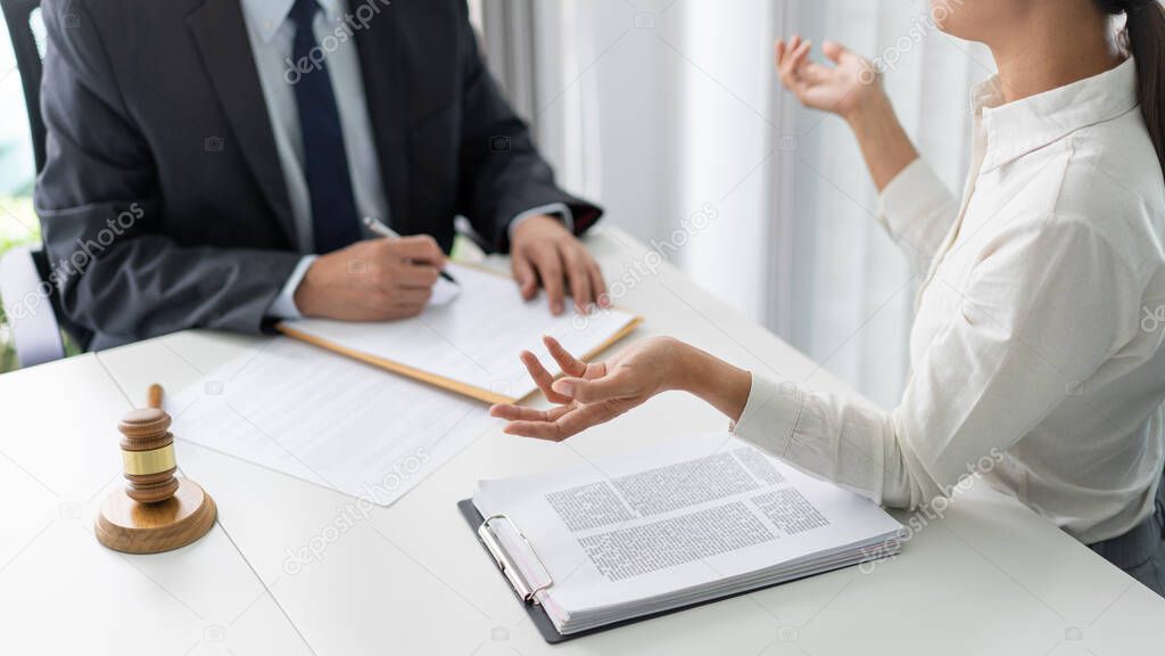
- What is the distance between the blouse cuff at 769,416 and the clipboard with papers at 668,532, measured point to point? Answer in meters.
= 0.12
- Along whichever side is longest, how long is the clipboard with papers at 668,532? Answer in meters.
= 0.31
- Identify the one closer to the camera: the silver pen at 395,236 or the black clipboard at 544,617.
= black clipboard
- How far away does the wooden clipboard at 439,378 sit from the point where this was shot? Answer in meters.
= 1.45
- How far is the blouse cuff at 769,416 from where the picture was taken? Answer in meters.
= 1.24
